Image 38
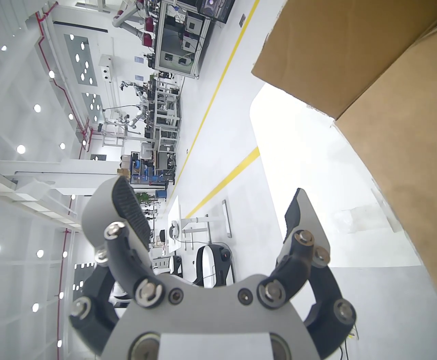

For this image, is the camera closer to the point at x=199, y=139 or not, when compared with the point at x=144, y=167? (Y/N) Y
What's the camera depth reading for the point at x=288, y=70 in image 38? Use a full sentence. The camera sees the point at x=288, y=70 in image 38 at a depth of 0.18 metres.
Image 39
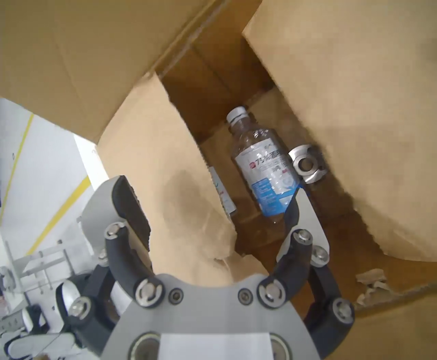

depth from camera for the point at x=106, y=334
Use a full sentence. The photo places the point at x=106, y=334 at a depth of 0.06 metres.
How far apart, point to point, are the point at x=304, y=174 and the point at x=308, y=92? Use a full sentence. The vector from the point at x=304, y=174 to the point at x=308, y=92 has a length of 0.09 metres.
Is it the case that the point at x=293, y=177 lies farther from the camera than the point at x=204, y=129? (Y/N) N
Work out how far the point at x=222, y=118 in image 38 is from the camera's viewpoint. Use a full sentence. The distance between the lens and the point at x=222, y=118 in image 38 is 2.22 metres.
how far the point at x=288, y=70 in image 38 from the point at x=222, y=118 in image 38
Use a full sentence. The distance from the point at x=288, y=70 in image 38 to the point at x=222, y=118 in image 38 is 2.16 metres.
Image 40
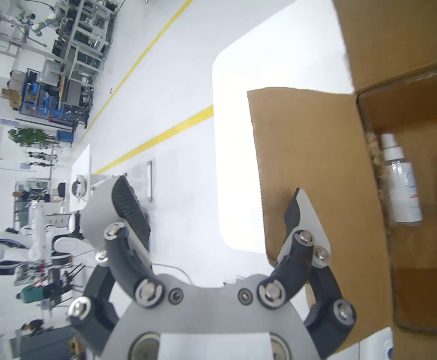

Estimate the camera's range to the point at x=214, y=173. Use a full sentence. The point at x=214, y=173 has a depth from the camera of 1.29 metres.
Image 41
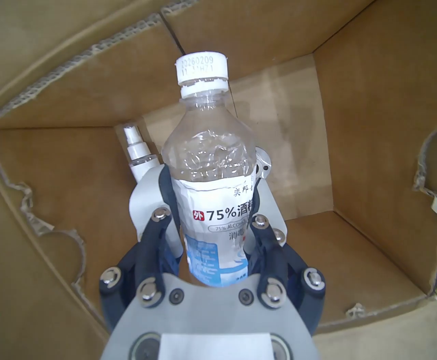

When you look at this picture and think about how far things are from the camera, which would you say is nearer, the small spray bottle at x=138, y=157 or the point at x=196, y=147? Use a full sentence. Between the small spray bottle at x=138, y=157 and the point at x=196, y=147, the lens is nearest to the point at x=196, y=147.
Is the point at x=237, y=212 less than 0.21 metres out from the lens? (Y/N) Y
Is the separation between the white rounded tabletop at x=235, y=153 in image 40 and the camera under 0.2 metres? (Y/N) N
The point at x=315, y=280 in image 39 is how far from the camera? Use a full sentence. From where the picture was taken, the point at x=315, y=280 in image 39 is about 0.07 metres away.
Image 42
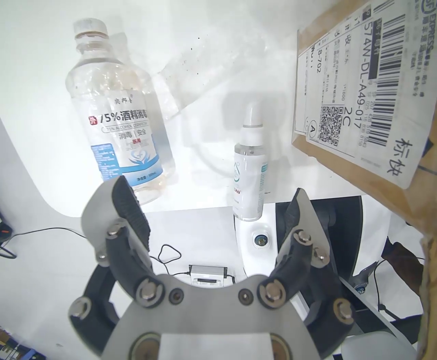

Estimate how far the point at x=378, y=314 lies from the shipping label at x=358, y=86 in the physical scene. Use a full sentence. The straight-line distance between the shipping label at x=358, y=86 and the point at x=378, y=314 is 0.70 metres.
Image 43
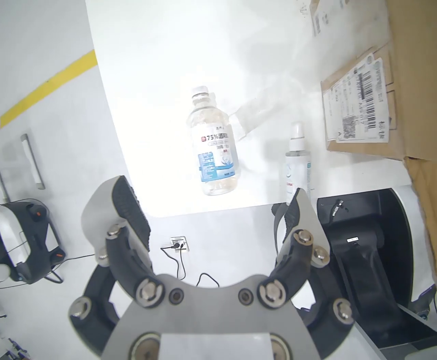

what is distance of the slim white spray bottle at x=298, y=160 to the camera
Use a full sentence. The distance between the lens and the slim white spray bottle at x=298, y=160 is 0.26 metres.
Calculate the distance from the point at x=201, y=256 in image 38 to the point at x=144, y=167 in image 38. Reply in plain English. Straight-line distance, the point at x=201, y=256 in image 38 to the point at x=144, y=167 in image 38: 4.46 metres.
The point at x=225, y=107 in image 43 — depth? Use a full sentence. The camera is separated from the point at x=225, y=107 in image 43 by 0.30 metres.
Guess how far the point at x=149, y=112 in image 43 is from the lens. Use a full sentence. The photo places the point at x=149, y=112 in image 43 at a depth of 0.33 metres.
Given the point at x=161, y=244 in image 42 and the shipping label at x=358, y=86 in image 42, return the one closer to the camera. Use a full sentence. The point at x=161, y=244 in image 42 and the shipping label at x=358, y=86 in image 42 differ in depth, and the closer of them is the shipping label at x=358, y=86 in image 42.
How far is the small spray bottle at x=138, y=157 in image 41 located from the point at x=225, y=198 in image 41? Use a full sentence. The Euclidean distance from the small spray bottle at x=138, y=157 in image 41 to the point at x=225, y=198 in image 41 measures 0.17 metres.
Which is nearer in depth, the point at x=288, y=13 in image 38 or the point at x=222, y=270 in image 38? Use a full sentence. Of the point at x=288, y=13 in image 38 and the point at x=222, y=270 in image 38, the one in front from the camera's view is the point at x=288, y=13 in image 38.
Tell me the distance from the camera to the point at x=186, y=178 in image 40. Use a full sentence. Looking through the camera, the point at x=186, y=178 in image 40 is about 1.49 metres away.
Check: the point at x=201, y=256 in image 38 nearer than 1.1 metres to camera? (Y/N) N
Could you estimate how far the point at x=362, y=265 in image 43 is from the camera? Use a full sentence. The z-distance from the camera to the point at x=362, y=265 in image 43 is 0.60 metres.
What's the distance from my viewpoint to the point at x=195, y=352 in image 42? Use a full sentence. The estimated depth of the point at x=195, y=352 in image 42 from the camera is 0.05 metres.
